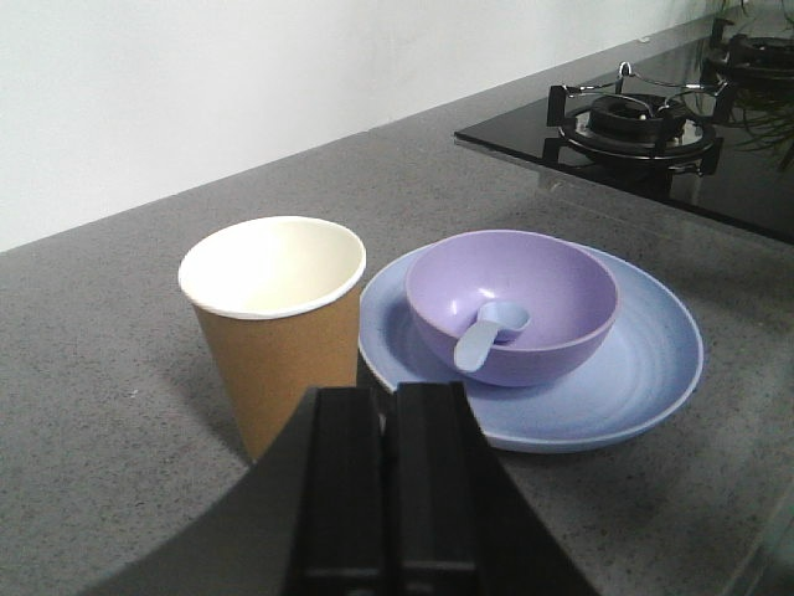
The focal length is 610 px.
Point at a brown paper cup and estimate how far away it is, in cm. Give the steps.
Location: (276, 328)
Opposite edges: (212, 355), (359, 294)
Size in pixels = √((359 - 212)² + (355 - 294)²) = 159 px
Real size ≈ 7.6 cm
Distance = focal length · real size / size in pixels = 610 · 7.6 / 159 = 29.2 cm
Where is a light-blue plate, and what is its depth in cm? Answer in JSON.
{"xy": [645, 360], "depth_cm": 40.3}
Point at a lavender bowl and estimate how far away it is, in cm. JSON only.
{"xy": [558, 292], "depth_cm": 43.5}
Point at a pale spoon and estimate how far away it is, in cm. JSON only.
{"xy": [486, 333], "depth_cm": 33.2}
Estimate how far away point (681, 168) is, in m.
0.672
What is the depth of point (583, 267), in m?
0.419
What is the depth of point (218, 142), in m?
0.693
